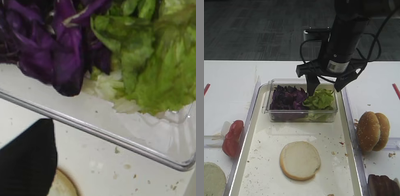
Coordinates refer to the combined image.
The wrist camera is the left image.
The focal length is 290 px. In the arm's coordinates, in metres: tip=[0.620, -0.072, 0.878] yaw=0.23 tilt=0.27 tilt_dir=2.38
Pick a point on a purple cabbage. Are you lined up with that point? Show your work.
Purple cabbage: pixel (36, 6)
Where the gripper would land: (150, 102)
Error right in the image ≈ -0.076 m
Error up in the image ≈ 0.057 m
Image right, in the arm's axes = (cos(yaw), sin(yaw)) = (cos(0.23), sin(0.23)) = (0.974, 0.228)
Image up, in the arm's axes = (-sin(yaw), cos(yaw)) = (-0.228, 0.974)
Move = error right × image right + error up × image up = -0.076 × (0.974, 0.228) + 0.057 × (-0.228, 0.974) = (-0.087, 0.038) m
Target = tip + move = (0.620, -0.072) + (-0.087, 0.038) = (0.533, -0.034) m
Distance to move = √((-0.087)² + 0.038²) = 0.095 m
Lined up (within 0.02 m)? 0.095 ≥ 0.02, so no
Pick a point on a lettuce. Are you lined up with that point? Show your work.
Lettuce: pixel (171, 47)
Where the gripper would land: (150, 102)
Error right in the image ≈ 0.012 m
Error up in the image ≈ 0.035 m
Image right, in the arm's axes = (cos(yaw), sin(yaw)) = (cos(0.23), sin(0.23)) = (0.974, 0.228)
Image up, in the arm's axes = (-sin(yaw), cos(yaw)) = (-0.228, 0.974)
Move = error right × image right + error up × image up = 0.012 × (0.974, 0.228) + 0.035 × (-0.228, 0.974) = (0.004, 0.037) m
Target = tip + move = (0.620, -0.072) + (0.004, 0.037) = (0.624, -0.035) m
Distance to move = √(0.004² + 0.037²) = 0.037 m
Lined up (within 0.02 m)? 0.037 ≥ 0.02, so no
